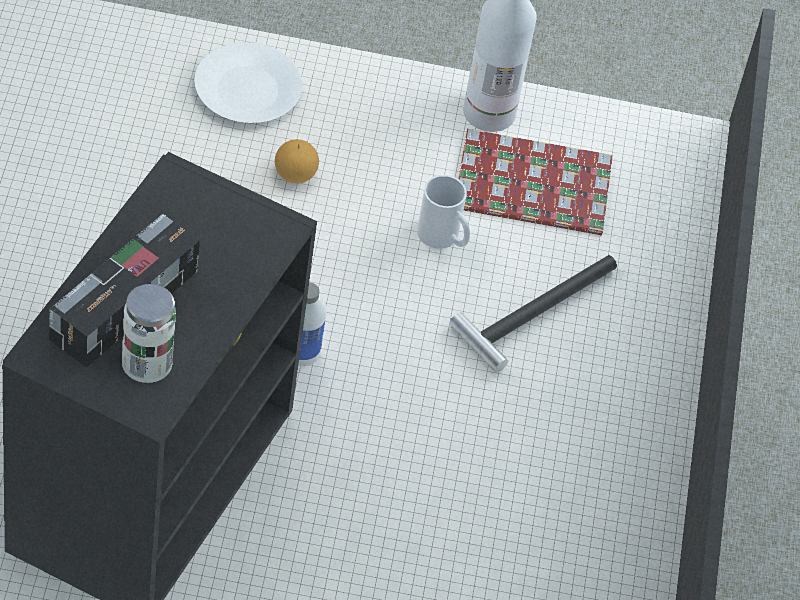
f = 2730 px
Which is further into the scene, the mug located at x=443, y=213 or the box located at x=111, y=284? the mug
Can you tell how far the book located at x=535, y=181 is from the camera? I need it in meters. approx. 4.41 metres
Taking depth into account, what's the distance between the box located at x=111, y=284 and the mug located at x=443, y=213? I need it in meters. approx. 0.83 metres
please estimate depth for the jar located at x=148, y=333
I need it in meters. approx. 3.45 metres
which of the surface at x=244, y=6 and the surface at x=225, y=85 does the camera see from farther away the surface at x=244, y=6
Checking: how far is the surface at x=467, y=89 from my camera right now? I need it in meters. approx. 4.45 metres
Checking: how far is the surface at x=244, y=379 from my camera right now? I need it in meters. approx. 3.75 metres
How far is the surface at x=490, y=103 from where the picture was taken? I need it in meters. approx. 4.42 metres
